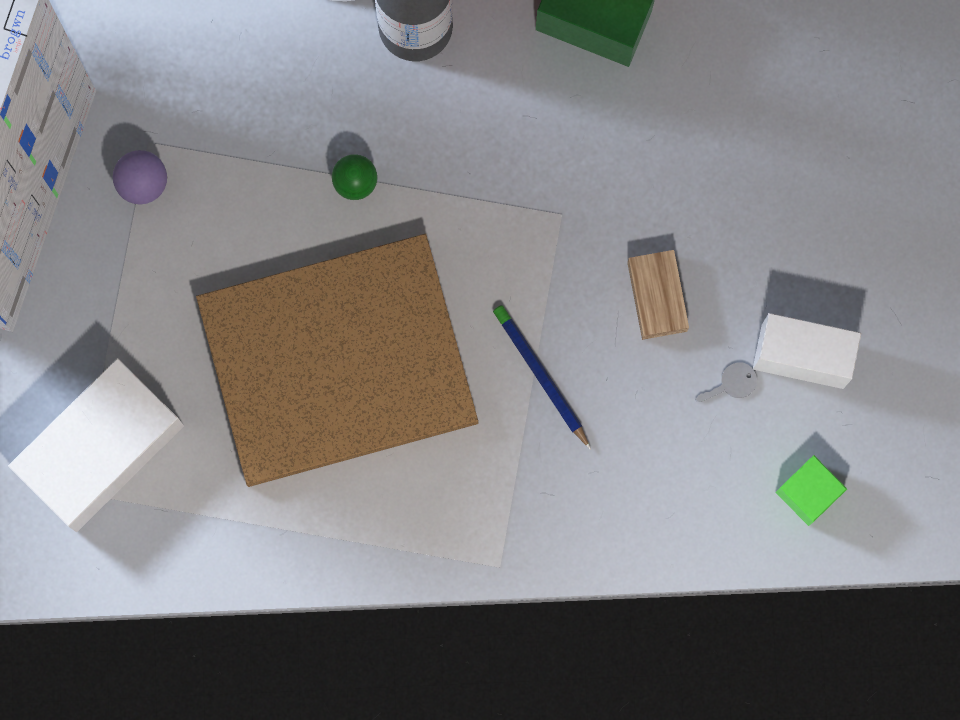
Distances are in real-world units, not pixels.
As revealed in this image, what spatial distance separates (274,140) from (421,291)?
0.174m

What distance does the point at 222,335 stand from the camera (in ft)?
7.785

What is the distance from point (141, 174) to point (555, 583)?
0.455 metres

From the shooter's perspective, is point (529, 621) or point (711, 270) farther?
point (529, 621)

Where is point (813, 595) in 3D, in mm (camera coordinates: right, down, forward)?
(359, 254, 3265)

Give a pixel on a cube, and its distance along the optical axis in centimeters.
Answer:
(811, 490), 234.2 centimeters

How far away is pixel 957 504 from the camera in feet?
7.804

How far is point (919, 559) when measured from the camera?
2.372 m

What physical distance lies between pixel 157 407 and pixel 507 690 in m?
1.007

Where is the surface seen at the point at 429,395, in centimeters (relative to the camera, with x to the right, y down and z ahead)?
(-3.9, 2.8, 236.7)

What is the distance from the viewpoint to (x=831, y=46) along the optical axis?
7.978 feet

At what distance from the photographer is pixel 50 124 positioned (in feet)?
7.504

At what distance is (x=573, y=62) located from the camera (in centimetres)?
242.9

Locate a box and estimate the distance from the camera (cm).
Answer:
[96, 445], 233.0 cm

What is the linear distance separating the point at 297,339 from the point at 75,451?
7.63 inches

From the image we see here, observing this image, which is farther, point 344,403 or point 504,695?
point 504,695

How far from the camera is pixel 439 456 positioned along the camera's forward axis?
7.813ft

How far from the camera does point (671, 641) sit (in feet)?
10.687
